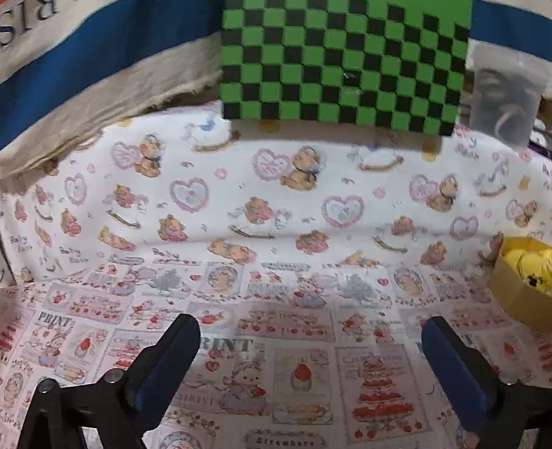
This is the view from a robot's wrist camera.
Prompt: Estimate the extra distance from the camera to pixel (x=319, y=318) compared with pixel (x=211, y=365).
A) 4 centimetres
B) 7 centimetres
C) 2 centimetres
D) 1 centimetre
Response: A

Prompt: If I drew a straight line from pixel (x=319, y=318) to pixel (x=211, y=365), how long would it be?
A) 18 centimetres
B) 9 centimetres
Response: B

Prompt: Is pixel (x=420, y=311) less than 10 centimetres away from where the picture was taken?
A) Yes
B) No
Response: B

